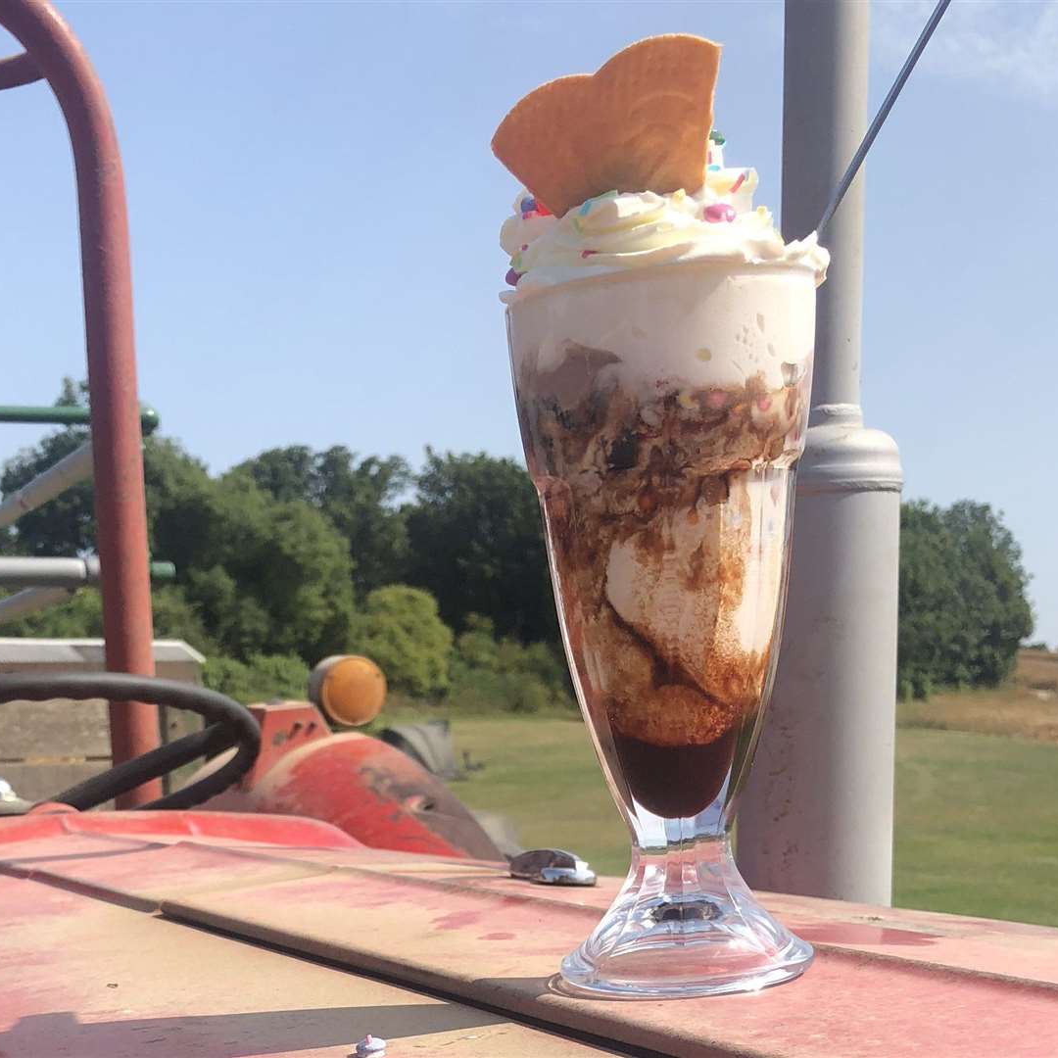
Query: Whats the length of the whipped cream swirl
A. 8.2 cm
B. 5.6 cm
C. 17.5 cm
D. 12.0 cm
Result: A
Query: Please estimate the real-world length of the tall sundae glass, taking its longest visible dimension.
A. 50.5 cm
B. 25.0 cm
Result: B
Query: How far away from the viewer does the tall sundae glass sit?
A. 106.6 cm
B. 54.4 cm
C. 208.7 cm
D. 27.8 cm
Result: B
